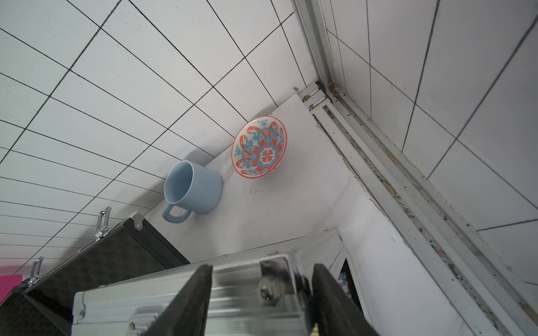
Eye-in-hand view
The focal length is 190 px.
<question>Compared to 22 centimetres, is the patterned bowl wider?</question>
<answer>No.</answer>
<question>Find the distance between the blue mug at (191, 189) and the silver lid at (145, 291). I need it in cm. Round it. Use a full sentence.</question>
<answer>The distance separating the blue mug and the silver lid is roughly 26 centimetres.</answer>
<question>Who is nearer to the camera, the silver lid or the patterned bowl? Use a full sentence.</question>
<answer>Of the silver lid and the patterned bowl, the one in front from the camera's view is the silver lid.</answer>
